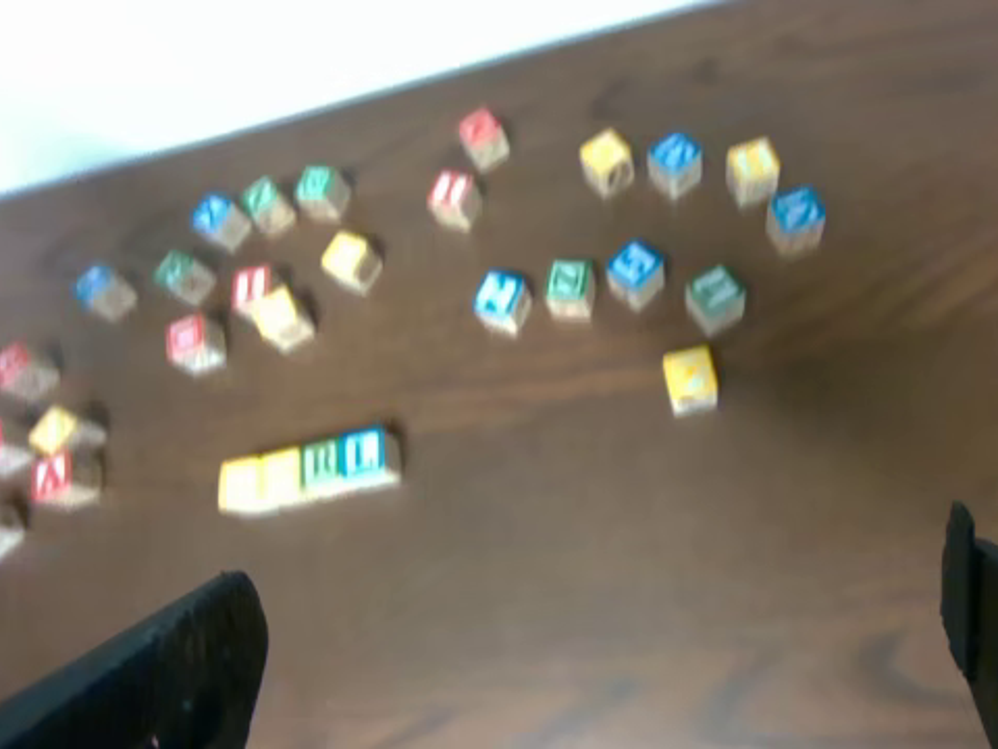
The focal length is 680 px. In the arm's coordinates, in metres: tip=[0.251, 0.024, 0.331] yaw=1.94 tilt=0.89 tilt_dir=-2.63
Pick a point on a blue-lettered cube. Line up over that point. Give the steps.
Blue-lettered cube: pixel (797, 217)
Where the gripper would land: (684, 678)
Offset right in the image ≈ 0.096 m
Offset up in the image ≈ 0.292 m
Image right, in the arm's axes = (cos(yaw), sin(yaw)) = (cos(1.94), sin(1.94)) = (-0.361, 0.933)
Image up, in the arm's axes = (-sin(yaw), cos(yaw)) = (-0.933, -0.361)
Move = offset right * image right + offset up * image up = 0.096 * (-0.361, 0.933) + 0.292 * (-0.933, -0.361) = (-0.307, -0.016) m
Goal = tip + move = (0.251, 0.024) + (-0.307, -0.016) = (-0.056, 0.008) m
Distance to move = sqrt((-0.307)^2 + (-0.016)^2) = 0.307 m
Already lined up (within 0.02 m)? 0.307 >= 0.02, so no
